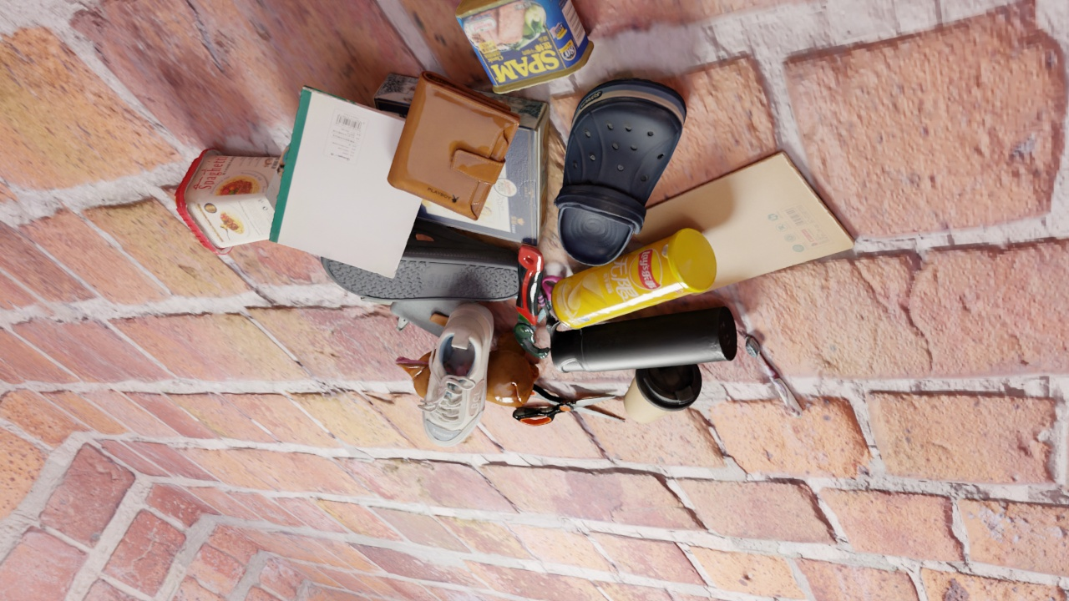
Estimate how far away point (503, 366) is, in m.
1.103
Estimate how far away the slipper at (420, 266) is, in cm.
99.1
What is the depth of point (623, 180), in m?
0.741
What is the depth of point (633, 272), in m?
0.871
